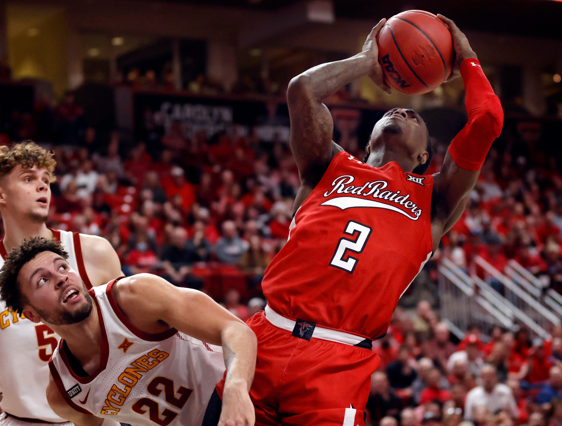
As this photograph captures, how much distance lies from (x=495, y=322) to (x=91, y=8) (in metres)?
11.2

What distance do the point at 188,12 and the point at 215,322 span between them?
14.8 meters

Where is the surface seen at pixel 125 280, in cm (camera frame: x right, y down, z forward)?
(-62, 27, 266)

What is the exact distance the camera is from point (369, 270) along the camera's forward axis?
2514mm

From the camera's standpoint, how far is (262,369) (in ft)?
8.21

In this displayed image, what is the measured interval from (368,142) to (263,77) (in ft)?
43.4

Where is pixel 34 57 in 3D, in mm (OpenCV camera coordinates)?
(-5949, -3760, 16156)

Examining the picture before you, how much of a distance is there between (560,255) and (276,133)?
20.7ft

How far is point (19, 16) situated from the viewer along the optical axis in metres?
15.5

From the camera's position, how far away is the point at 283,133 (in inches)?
585

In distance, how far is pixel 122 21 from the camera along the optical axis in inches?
616

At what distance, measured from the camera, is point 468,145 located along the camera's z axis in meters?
2.72

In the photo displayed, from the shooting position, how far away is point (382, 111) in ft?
51.7

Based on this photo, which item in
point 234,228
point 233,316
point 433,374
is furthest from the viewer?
point 234,228

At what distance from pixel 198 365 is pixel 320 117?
1153 mm

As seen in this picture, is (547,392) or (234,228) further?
(234,228)

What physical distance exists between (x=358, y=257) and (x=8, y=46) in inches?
608

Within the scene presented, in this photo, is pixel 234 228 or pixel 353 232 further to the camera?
pixel 234 228

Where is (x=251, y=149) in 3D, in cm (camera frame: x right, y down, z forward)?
(-61, -133, 1395)

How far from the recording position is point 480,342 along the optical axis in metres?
9.37

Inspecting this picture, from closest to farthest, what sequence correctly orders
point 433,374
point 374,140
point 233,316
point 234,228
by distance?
1. point 233,316
2. point 374,140
3. point 433,374
4. point 234,228

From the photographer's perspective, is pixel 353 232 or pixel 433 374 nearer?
pixel 353 232

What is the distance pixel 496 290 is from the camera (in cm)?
1097
